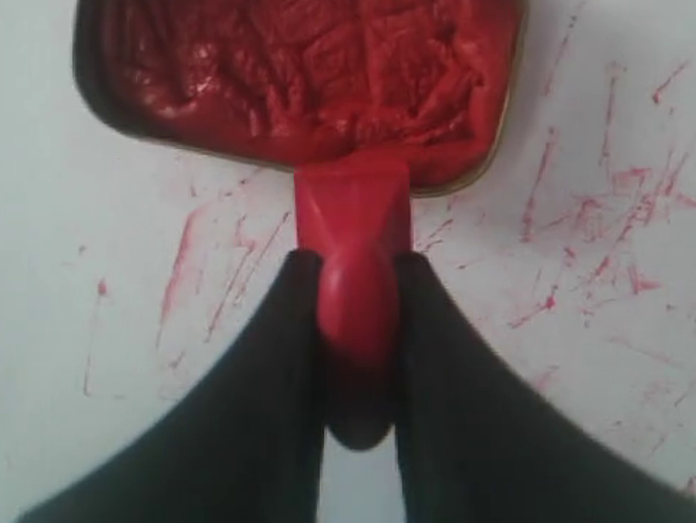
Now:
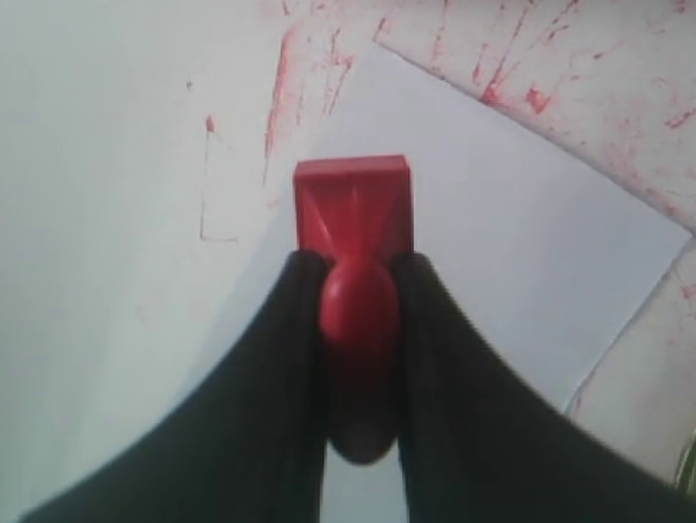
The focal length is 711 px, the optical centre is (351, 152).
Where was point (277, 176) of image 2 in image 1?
[171, 340]
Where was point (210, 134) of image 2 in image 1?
[101, 296]
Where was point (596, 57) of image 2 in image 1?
[461, 267]
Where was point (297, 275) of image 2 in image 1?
on the gripper
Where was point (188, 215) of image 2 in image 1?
[73, 371]
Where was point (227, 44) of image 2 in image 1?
[128, 214]
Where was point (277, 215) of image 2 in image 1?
[169, 376]
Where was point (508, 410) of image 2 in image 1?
on the gripper
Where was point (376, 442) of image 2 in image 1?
on the gripper
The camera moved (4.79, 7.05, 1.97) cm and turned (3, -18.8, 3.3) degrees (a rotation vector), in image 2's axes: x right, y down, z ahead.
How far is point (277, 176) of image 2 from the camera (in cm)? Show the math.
Same point in image 1: (171, 340)
Lens distortion: small
With the camera's turn undone = (171, 340) rotated by (-3, 18.8, -3.3) degrees = (419, 379)
Disparity in y = 379 - 176 = 203 px
Pixels from centre = 379 - 152 = 227 px
Depth = (focal length * move down - pixels from centre * move ahead) / disparity = (711 * 7.05 - 227 * 1.97) / 203 = (5012.55 - 447.19) / 203 = 4565.36 / 203 = 22.5 cm
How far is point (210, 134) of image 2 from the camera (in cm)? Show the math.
Same point in image 1: (101, 296)
Lens distortion: small
With the camera's turn undone = (101, 296) rotated by (-3, 18.8, -3.3) degrees = (352, 333)
Disparity in y = 333 - 134 = 199 px
Pixels from centre = 333 - 152 = 181 px
Depth = (focal length * move down - pixels from centre * move ahead) / disparity = (711 * 7.05 - 181 * 1.97) / 199 = (5012.55 - 356.57) / 199 = 4655.98 / 199 = 23.4 cm
